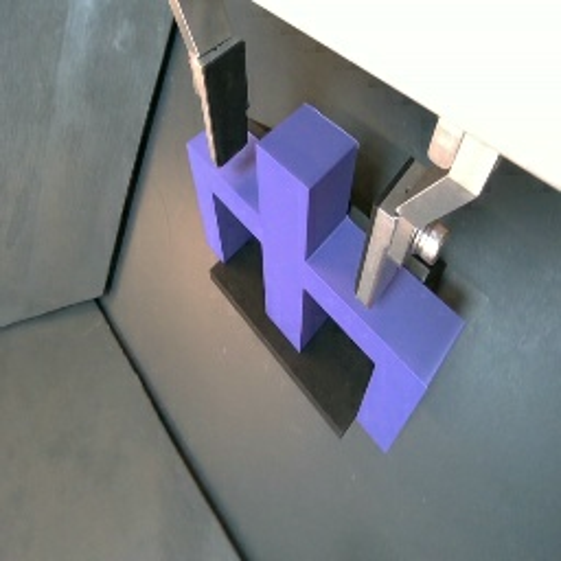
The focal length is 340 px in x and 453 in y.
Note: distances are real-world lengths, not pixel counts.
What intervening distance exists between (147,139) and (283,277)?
0.739 feet

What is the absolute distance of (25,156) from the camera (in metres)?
0.322

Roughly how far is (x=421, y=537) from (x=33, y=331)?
405 mm

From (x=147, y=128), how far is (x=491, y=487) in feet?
1.124

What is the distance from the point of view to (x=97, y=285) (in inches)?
14.50

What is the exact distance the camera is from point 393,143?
201 mm

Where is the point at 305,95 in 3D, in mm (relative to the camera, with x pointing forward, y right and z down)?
(232, 21, -94)

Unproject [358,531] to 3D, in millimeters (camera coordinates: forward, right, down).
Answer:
(225, 56, 125)

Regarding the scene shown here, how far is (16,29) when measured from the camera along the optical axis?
11.31 inches

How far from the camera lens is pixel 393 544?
21.2 cm

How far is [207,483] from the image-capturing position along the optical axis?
307 millimetres

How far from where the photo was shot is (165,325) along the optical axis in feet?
1.080

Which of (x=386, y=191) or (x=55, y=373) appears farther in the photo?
(x=55, y=373)

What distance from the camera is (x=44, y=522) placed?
29.8 centimetres

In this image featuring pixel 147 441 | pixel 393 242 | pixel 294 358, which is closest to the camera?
pixel 393 242

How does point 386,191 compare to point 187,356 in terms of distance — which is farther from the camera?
point 187,356

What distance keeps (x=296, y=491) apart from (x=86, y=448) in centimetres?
20.8

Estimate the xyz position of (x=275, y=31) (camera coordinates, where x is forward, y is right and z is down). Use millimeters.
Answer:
(243, 0, -133)

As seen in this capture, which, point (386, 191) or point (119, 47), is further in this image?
point (119, 47)

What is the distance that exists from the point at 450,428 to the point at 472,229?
8.4cm

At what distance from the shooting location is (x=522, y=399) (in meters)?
0.171

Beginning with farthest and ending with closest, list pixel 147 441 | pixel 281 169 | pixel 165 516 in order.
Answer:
pixel 147 441 > pixel 165 516 > pixel 281 169

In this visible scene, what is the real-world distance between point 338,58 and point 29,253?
33.7cm
